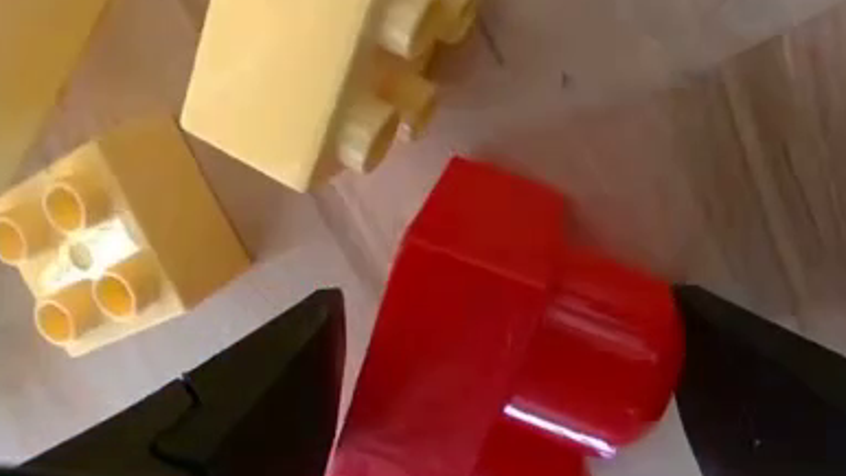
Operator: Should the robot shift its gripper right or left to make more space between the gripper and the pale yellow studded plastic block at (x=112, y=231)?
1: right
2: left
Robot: 1: right
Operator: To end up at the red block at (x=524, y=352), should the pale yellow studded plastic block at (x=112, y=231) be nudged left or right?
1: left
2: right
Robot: 2: right
